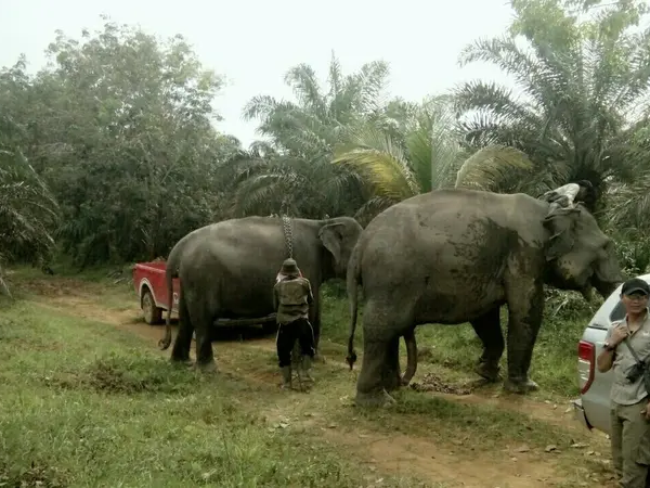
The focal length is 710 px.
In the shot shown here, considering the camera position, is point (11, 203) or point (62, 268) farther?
point (62, 268)

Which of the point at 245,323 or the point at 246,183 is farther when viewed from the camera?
the point at 246,183

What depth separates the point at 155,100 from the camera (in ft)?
96.0

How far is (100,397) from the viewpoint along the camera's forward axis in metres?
7.65

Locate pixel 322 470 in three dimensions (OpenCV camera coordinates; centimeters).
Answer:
(-2, 172, 546)

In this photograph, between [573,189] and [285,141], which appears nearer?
[573,189]

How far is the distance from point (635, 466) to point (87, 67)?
3151cm

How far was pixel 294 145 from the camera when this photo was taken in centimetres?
1760

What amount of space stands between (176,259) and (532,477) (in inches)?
253

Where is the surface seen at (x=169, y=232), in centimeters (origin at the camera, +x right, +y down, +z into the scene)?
(-506, -37, 2346)

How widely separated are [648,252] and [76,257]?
20939 millimetres

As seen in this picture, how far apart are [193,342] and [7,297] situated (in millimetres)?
6224

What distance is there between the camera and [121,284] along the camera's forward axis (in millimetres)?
22032

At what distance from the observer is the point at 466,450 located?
6.39 meters

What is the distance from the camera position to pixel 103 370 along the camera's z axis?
28.7ft

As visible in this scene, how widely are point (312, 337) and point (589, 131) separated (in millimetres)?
7312

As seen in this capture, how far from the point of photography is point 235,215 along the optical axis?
18.0 meters

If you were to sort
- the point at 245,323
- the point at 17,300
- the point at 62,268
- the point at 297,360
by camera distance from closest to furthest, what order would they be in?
the point at 297,360
the point at 245,323
the point at 17,300
the point at 62,268

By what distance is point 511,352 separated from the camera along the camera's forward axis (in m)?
8.25

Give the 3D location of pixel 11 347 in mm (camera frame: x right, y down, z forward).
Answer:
(-4643, 1533, 10755)

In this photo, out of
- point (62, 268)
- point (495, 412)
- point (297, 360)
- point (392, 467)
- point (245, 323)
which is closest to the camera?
point (392, 467)

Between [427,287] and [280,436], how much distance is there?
233 cm

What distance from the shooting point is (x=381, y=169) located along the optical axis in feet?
42.1
